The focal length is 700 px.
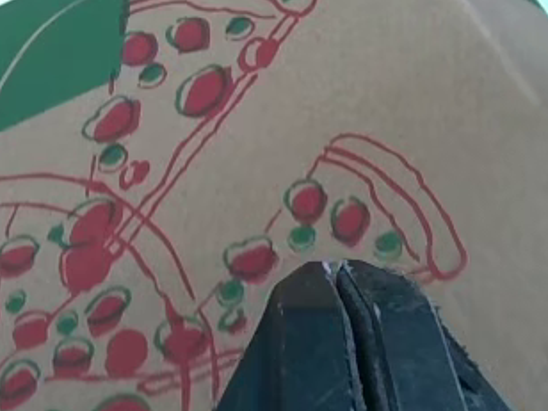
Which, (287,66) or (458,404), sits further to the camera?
(287,66)

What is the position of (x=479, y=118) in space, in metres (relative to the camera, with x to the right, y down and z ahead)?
(0.035, -0.015, 0.117)

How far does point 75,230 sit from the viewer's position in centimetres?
13.2

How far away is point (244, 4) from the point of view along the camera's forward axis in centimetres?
14.8

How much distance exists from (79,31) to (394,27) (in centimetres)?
7.5

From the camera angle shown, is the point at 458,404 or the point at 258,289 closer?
the point at 458,404

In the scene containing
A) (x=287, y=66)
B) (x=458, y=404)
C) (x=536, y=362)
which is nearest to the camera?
(x=458, y=404)

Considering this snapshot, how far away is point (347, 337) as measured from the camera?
0.075 metres

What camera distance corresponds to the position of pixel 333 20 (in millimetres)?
137

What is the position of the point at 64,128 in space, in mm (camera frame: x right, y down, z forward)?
(-44, -16, 147)

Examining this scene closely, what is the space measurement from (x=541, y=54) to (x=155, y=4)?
0.083 meters

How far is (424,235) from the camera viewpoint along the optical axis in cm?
10.9

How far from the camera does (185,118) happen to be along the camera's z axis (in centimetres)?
13.8

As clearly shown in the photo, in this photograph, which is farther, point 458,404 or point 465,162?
point 465,162

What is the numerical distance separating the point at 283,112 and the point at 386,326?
6.5 centimetres

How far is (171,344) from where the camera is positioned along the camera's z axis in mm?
114

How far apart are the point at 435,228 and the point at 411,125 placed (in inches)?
0.81

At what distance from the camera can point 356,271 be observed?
88 mm

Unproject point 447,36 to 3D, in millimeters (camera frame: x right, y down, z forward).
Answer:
(32, -31, 128)

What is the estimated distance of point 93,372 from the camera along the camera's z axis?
0.115 meters

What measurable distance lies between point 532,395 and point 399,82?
0.195 ft

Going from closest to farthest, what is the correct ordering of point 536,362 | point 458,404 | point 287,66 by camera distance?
point 458,404
point 536,362
point 287,66

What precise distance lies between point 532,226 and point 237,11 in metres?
0.077
